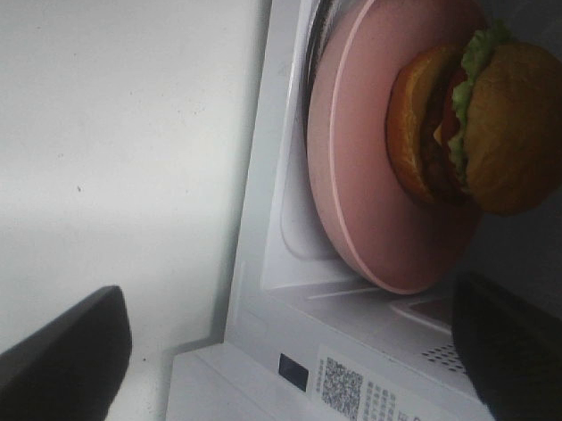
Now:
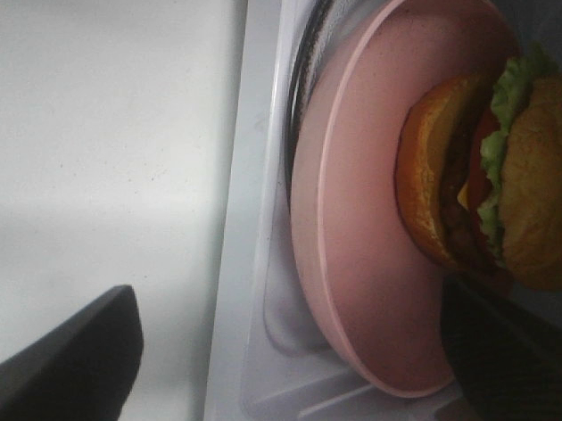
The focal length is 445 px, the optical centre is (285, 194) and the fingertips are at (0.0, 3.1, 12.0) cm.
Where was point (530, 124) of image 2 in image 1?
[490, 77]
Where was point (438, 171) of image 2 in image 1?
[420, 117]
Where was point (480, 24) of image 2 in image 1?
[458, 4]
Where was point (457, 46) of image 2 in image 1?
[439, 21]
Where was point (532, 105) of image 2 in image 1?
[492, 64]
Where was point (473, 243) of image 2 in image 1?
[444, 174]
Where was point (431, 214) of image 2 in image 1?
[413, 151]
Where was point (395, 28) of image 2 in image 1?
[390, 2]
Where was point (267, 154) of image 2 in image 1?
[288, 94]
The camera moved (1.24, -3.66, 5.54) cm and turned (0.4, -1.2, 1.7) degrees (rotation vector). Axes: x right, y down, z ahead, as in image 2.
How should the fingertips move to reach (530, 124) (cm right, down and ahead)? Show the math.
Match in image 1: (490, 77)
Lens distortion: small
With the camera's turn undone = (490, 77) rotated by (-0.4, 1.2, -1.7) degrees = (497, 73)
Parallax in y = 73 - 124 = -51 px
Pixels from centre = 73 - 194 = -121 px
Depth = (focal length * move down - pixels from centre * move ahead) / parallax = (445 * (-3.66) - (-121) * 5.54) / (-51) = (-1628.7 - (-670.34)) / (-51) = -958.36 / (-51) = 18.8 cm
Right of the camera: about 10.2 cm
Down from the camera: about -2.9 cm
Offset = (right, down, depth) - fingertips = (10.2, -2.9, 18.8) - (0.0, 3.1, 12.0) = (10.2, -6.0, 6.8) cm
Is that point where the fingertips would close? no
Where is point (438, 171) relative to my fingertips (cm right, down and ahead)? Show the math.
Match in image 1: (420, 117)
Lens distortion: small
With the camera's turn undone = (420, 117) rotated by (-0.4, 1.2, -1.7) degrees = (428, 116)
Parallax in y = 116 - 171 = -55 px
Pixels from centre = 116 - 194 = -78 px
Depth = (focal length * move down - pixels from centre * move ahead) / parallax = (445 * (-3.66) - (-78) * 5.54) / (-55) = (-1628.7 - (-432.12)) / (-55) = -1196.58 / (-55) = 21.8 cm
Right of the camera = (x - centre x) * depth / focal length = (438 - 285) * 21.8 / 445 = 7.5 cm
Down from the camera = (y - centre y) * depth / focal length = (171 - 194) * 21.8 / 445 = -1.1 cm
Offset = (right, down, depth) - fingertips = (7.5, -1.1, 21.8) - (0.0, 3.1, 12.0) = (7.5, -4.2, 9.8) cm
Is that point where the fingertips would close? no
